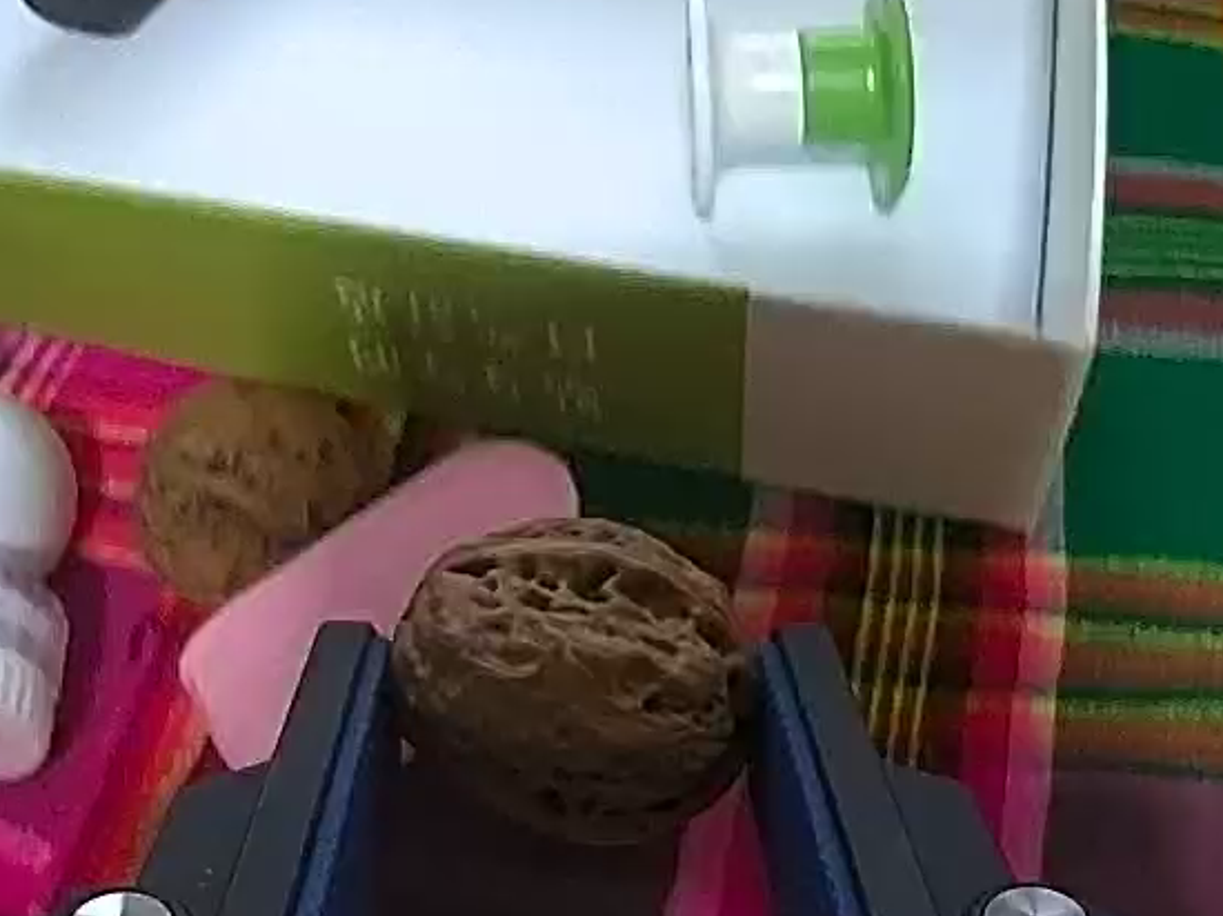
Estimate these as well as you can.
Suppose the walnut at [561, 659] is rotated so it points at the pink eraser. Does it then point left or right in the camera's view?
left
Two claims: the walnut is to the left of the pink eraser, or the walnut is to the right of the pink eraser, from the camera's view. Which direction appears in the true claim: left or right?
right
